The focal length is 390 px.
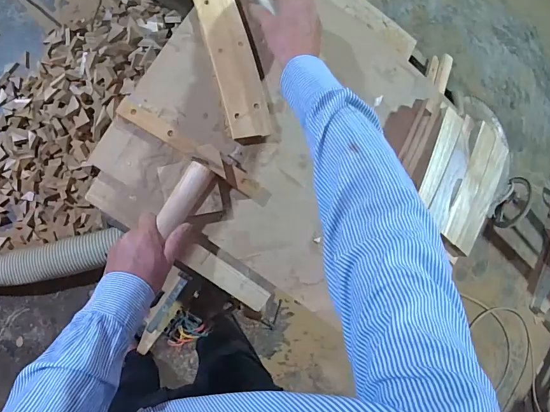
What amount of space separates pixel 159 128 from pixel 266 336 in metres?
1.08

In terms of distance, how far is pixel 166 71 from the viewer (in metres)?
0.58

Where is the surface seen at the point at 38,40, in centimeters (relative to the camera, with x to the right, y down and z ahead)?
(-87.1, -71.2, 126.6)

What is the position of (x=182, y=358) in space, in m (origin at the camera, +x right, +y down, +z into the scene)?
(-0.335, 0.577, 1.373)

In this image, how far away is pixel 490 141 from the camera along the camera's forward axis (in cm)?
63.8

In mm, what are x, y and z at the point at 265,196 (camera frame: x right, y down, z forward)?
(-15, -14, 605)

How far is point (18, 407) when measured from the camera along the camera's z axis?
0.28m

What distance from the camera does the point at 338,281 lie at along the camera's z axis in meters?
0.37

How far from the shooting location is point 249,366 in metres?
0.79

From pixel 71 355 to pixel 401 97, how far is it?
2.163 feet

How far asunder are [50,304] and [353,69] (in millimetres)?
1338

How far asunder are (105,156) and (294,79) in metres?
0.30

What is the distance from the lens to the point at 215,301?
2.759ft

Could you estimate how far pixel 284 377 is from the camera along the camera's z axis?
4.941 ft

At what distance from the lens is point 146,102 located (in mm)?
569

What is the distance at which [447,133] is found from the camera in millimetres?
601
